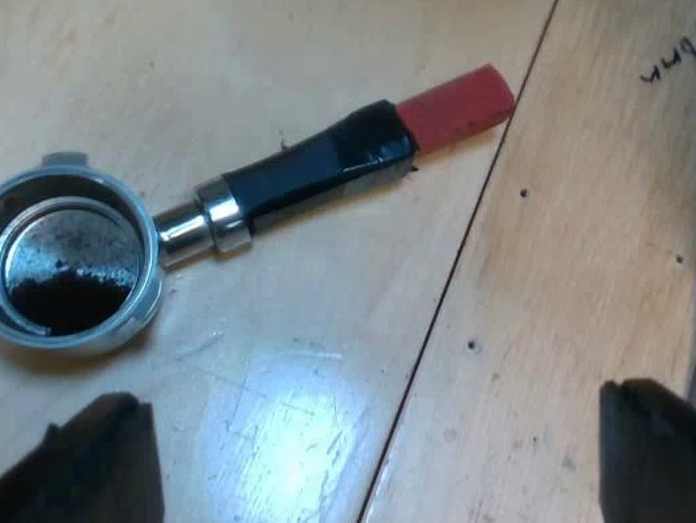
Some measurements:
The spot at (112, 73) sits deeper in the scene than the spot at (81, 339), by 7 centimeters.
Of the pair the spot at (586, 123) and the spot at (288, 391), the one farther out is the spot at (586, 123).
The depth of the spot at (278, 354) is 29 centimeters.
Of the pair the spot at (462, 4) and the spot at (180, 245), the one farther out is the spot at (462, 4).
